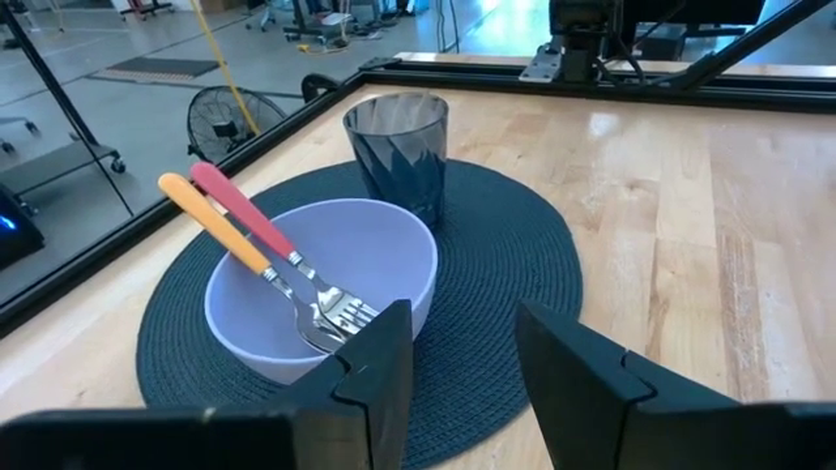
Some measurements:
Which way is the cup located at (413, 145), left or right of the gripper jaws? left
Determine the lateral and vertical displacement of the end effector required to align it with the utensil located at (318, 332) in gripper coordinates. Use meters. left: 0.078 m / down: 0.096 m
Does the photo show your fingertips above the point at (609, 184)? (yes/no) no
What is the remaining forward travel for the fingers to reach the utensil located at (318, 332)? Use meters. 0.142 m
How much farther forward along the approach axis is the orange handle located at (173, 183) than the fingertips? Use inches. 6.9 in
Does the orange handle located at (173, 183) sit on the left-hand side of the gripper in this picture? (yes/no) yes
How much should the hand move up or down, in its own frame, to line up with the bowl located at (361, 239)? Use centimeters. down: 5.5 cm
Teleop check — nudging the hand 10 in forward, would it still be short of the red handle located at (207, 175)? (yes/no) no
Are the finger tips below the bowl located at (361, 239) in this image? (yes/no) yes
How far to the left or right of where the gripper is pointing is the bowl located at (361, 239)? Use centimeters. left: 5.7 cm
